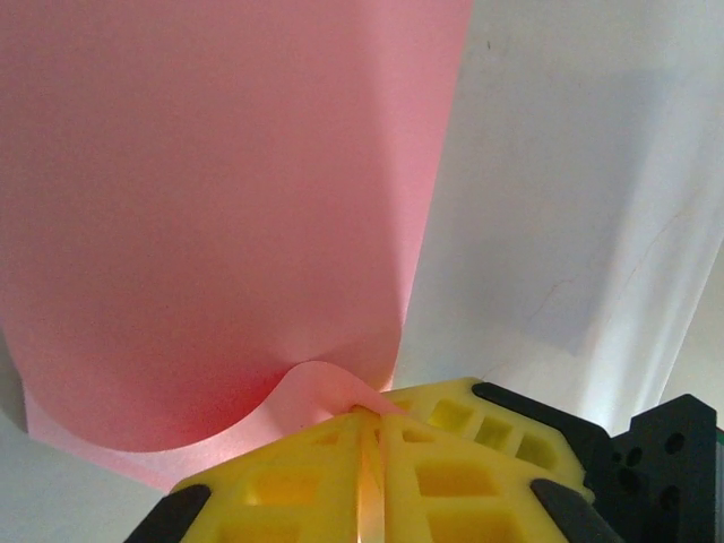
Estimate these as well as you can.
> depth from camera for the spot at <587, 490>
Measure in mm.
109 millimeters.
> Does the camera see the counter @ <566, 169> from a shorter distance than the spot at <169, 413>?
No.
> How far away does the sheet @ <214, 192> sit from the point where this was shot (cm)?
8.9 centimeters.
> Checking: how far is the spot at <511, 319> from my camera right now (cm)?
19.8 centimeters.
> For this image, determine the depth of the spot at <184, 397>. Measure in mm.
99 millimeters.
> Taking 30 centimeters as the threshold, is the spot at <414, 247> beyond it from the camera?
No.
